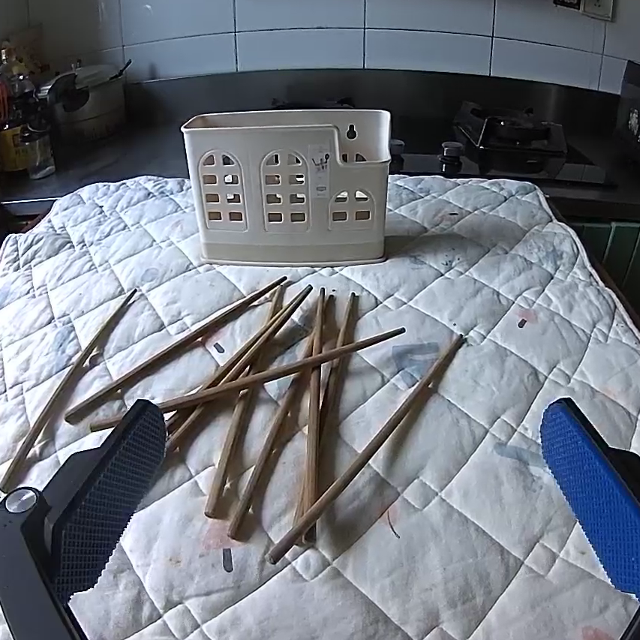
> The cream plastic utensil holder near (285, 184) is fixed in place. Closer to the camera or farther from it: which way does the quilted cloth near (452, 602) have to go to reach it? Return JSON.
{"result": "farther"}
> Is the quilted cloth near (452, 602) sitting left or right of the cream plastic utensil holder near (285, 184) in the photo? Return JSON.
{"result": "right"}
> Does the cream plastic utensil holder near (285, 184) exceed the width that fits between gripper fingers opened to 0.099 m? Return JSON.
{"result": true}
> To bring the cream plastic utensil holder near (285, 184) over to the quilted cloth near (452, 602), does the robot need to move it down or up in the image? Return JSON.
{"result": "down"}
